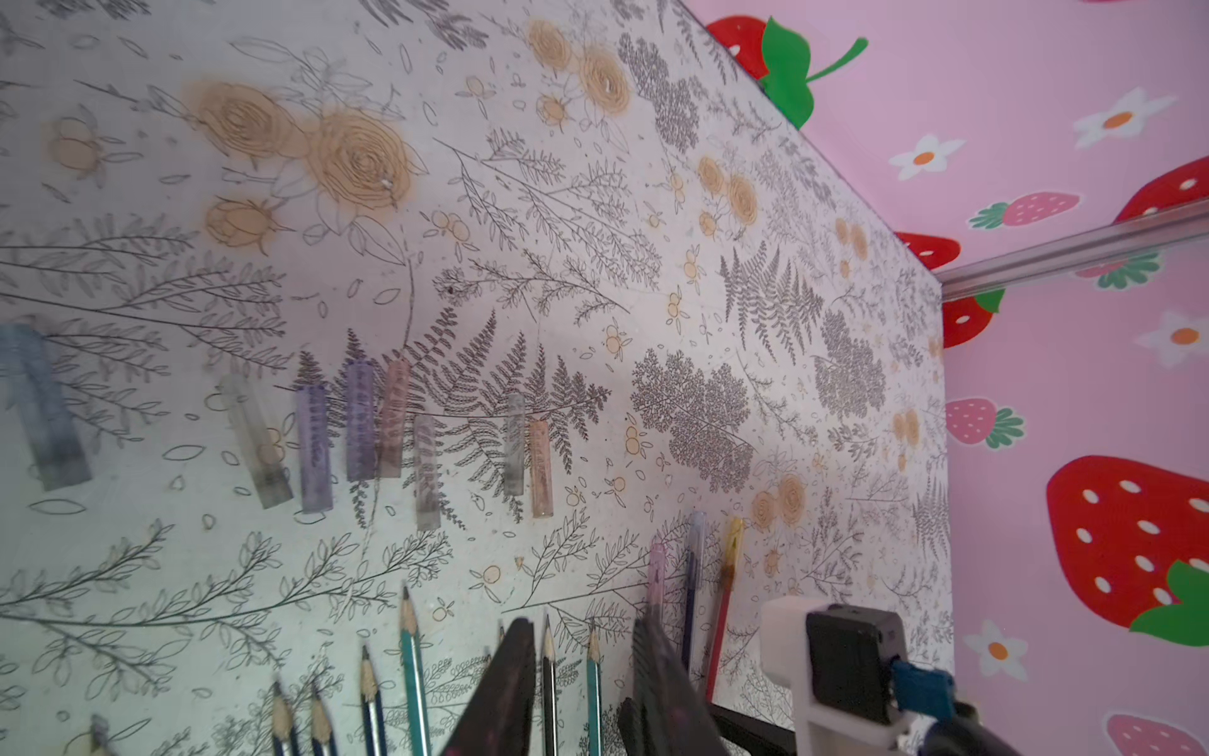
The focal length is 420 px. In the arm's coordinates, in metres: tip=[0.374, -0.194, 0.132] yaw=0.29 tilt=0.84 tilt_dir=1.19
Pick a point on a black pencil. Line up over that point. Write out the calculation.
Black pencil: at (371, 699)
Spot straight below the gripper: (439, 548)
Offset right in the picture ≈ -0.025 m
Offset up in the picture ≈ -0.051 m
Picture right, in the arm's axes = (cos(yaw), sin(yaw)) = (cos(0.29), sin(0.29)) = (0.958, 0.286)
Picture up, in the arm's axes = (-sin(yaw), cos(yaw)) = (-0.286, 0.958)
Move = offset right × picture right + offset up × picture up = -0.025 × (0.958, 0.286) + (-0.051) × (-0.286, 0.958) = (-0.009, -0.056) m
Target = tip + move = (0.374, -0.194) + (-0.009, -0.056) = (0.365, -0.250) m
Distance to move = √((-0.009)² + (-0.056)²) = 0.057 m
Lined up before moving (within 0.02 m)? 0.057 ≥ 0.02, so no
